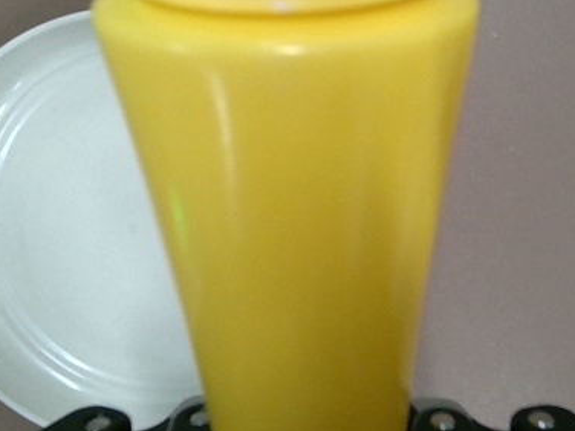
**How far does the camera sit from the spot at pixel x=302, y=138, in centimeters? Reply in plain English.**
Relative to the camera, the spot at pixel x=302, y=138 sits at a depth of 8 cm.

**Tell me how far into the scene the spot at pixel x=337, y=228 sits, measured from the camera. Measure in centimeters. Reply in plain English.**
In this image, the depth of the spot at pixel x=337, y=228 is roughly 9 cm.

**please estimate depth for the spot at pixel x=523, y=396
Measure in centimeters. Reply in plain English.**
The camera sees the spot at pixel x=523, y=396 at a depth of 30 cm.

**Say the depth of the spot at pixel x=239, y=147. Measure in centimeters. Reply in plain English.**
The spot at pixel x=239, y=147 lies at roughly 8 cm from the camera.

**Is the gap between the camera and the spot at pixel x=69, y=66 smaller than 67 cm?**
Yes

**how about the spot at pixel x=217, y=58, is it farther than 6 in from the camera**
No

